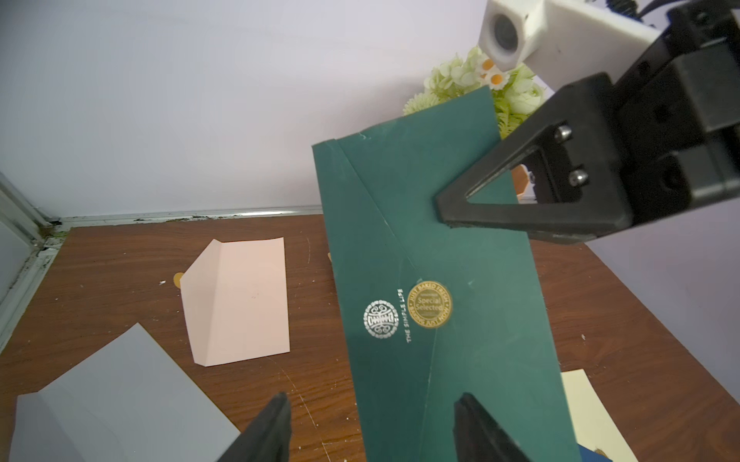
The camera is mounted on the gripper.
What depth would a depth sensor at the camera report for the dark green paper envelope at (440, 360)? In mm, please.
Approximately 148 mm.
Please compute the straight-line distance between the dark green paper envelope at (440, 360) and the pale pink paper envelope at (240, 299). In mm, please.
Approximately 363 mm.
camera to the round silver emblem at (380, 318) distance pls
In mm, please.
Approximately 152 mm.
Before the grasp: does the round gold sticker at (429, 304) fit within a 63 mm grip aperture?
Yep.
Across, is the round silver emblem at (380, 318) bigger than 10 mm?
Yep.
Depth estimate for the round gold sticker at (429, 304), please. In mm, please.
Approximately 150 mm.
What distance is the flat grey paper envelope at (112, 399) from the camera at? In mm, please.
Approximately 312 mm.
